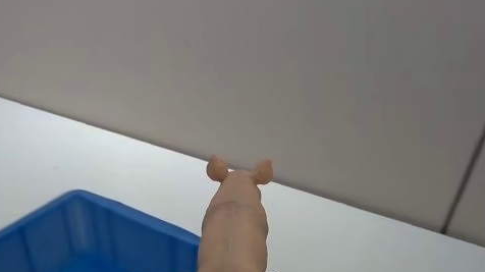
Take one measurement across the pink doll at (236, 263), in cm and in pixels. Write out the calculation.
True size ≈ 2.6 cm
Endpoints: (198, 261), (266, 266)
Size in pixels = sqrt((266 - 198)^2 + (266 - 261)^2) = 68 px
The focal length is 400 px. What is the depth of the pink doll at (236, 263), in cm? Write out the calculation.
Distance = focal length * true size / size in pixels = 400 * 2.6 / 68 = 15.3 cm
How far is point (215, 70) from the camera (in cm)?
54.8
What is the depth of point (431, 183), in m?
0.47
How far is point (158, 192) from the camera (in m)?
0.54
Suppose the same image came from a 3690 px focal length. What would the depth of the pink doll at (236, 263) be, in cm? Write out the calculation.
Distance = focal length * true size / size in pixels = 3690 * 2.6 / 68 = 141.1 cm
